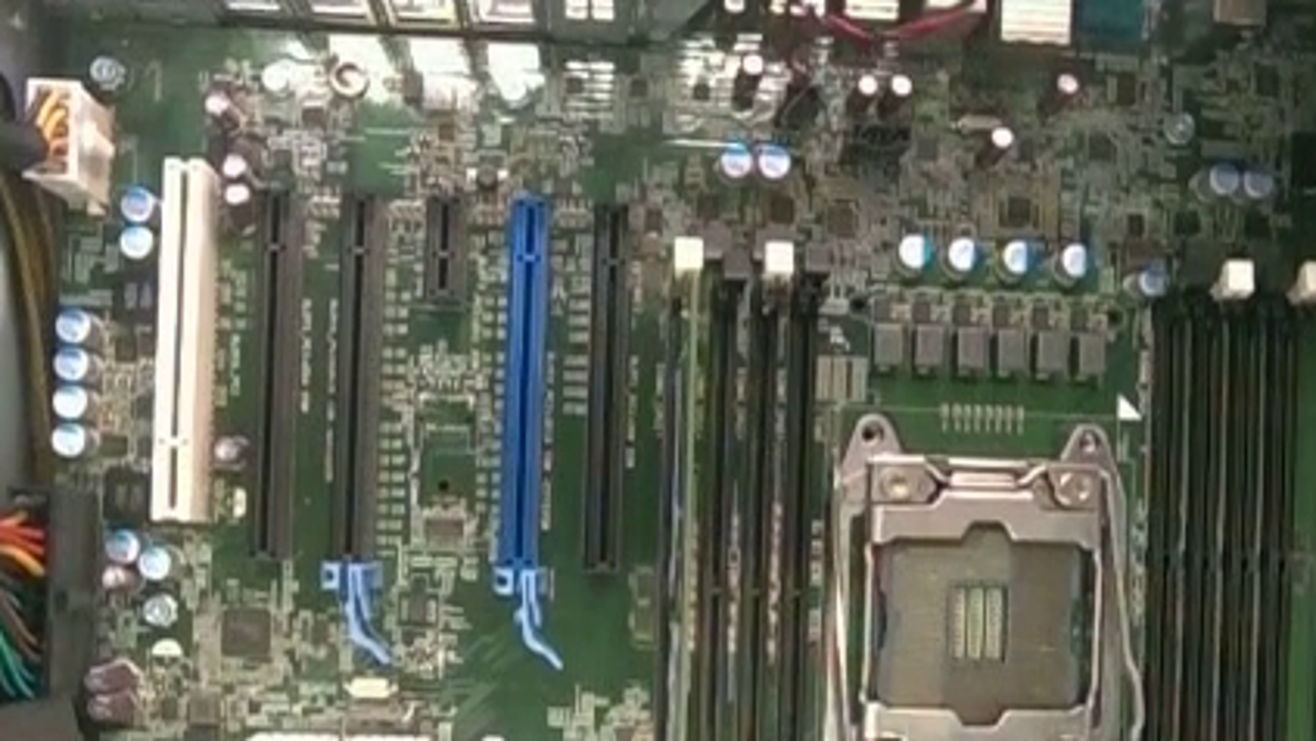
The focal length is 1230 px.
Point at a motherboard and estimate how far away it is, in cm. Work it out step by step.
Position in the image: (714, 499)
Endpoints: (111, 539), (1311, 576)
Span in the image = √((1311 - 111)² + (576 - 539)²) = 1201 px
True span ≈ 30.5 cm
Distance = focal length × true span / span in the image = 1230 × 30.5 / 1201 = 31.2 cm
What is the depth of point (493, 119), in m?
0.31
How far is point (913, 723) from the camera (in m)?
0.31
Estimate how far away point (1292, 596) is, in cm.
31.7
